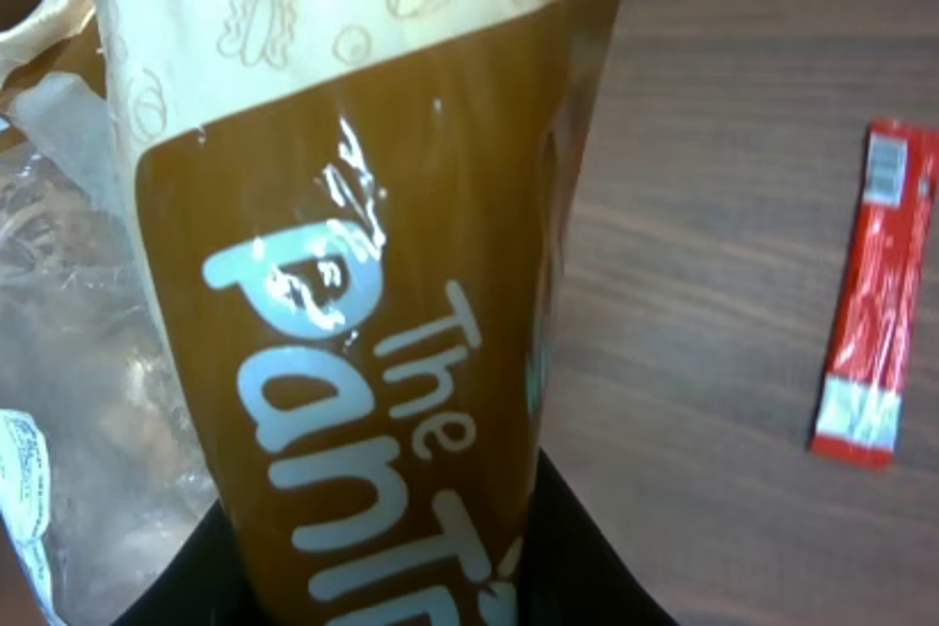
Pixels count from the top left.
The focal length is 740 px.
Does a leftward nudge carry the red stick packet @ (857, 421) away from the centre or toward the centre of the image? Answer: toward the centre
Say the barcode @ (887, 147) is blown rightward. Does it drift toward the middle or the edge of the image? Answer: the edge
